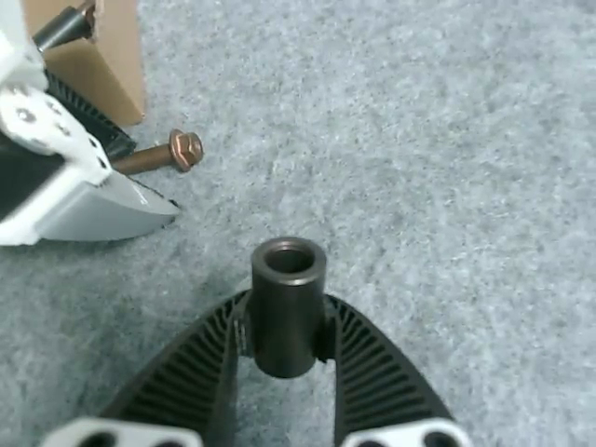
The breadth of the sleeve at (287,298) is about 2.1 cm.
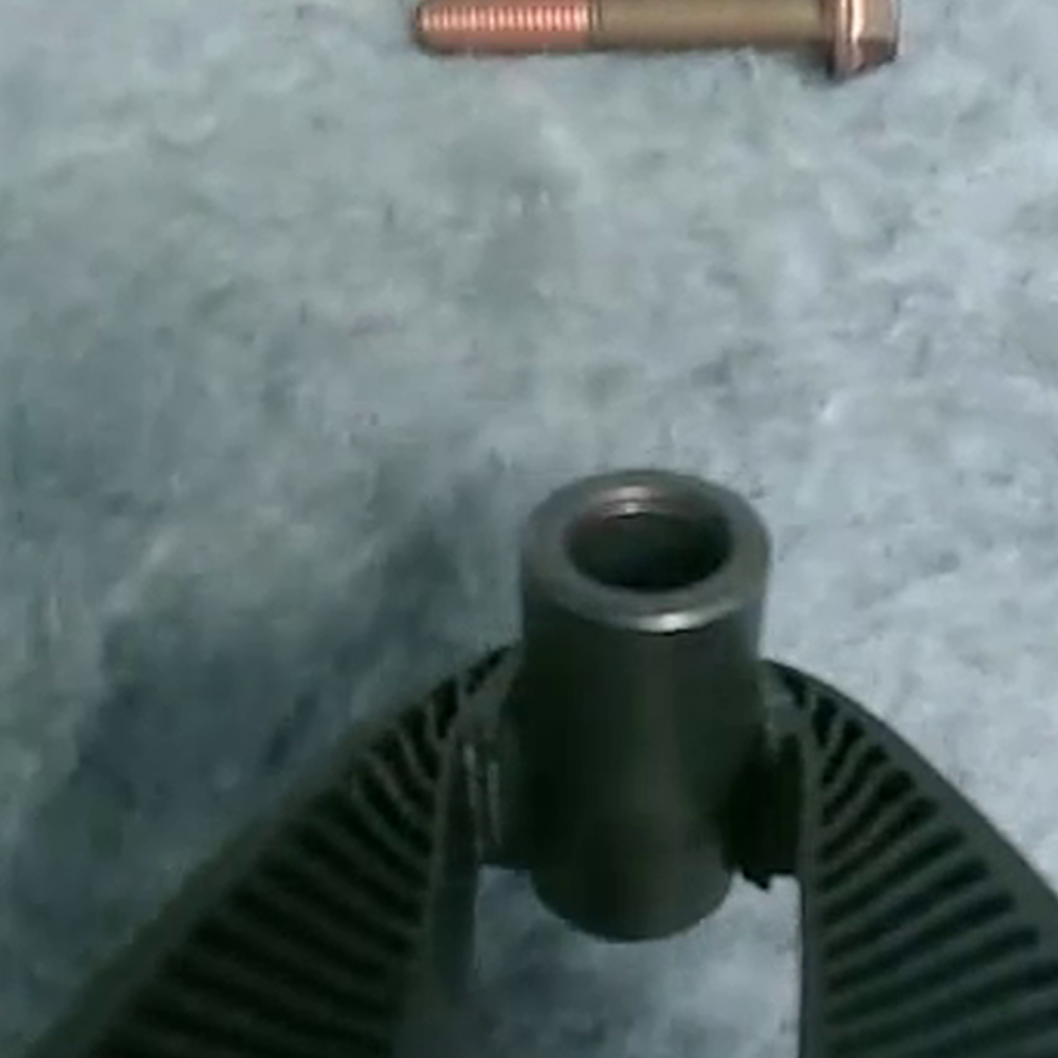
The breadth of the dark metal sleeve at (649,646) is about 2.2 cm.
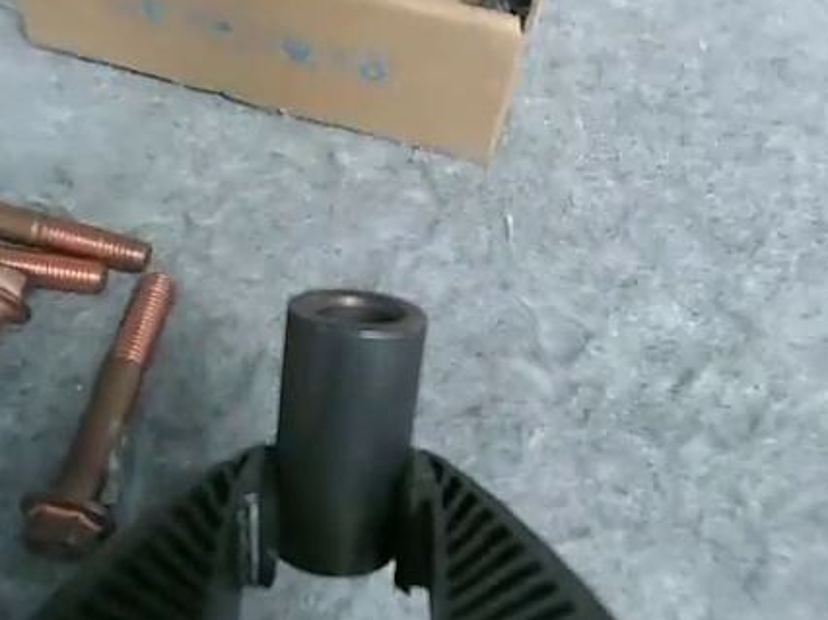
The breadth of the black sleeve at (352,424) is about 1.8 cm.
